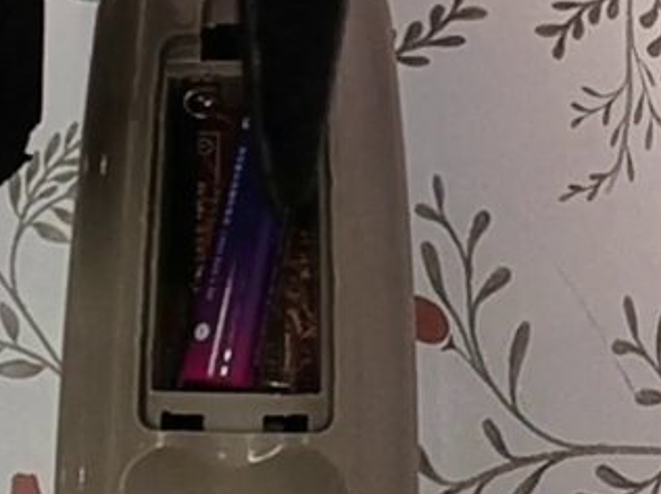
* **camera depth of the point at (643, 38) (centimeters):** 13.9
* **distance from the point at (534, 244) to the point at (251, 311) (centimeters):** 5.7
* **camera-to-point at (251, 311) distance (centimeters):** 9.0
* **nearest pick (the point at (470, 224), the point at (259, 51)):** point at (259, 51)
* **the point at (351, 461) camera range (centimeters):** 8.5
* **the point at (534, 244) depth (centimeters):** 12.2
